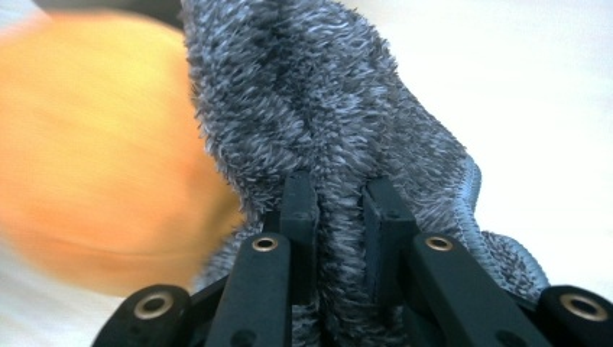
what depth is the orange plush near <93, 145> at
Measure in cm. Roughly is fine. 13
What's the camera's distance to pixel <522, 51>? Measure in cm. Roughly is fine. 25
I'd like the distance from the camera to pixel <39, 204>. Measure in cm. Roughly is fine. 13
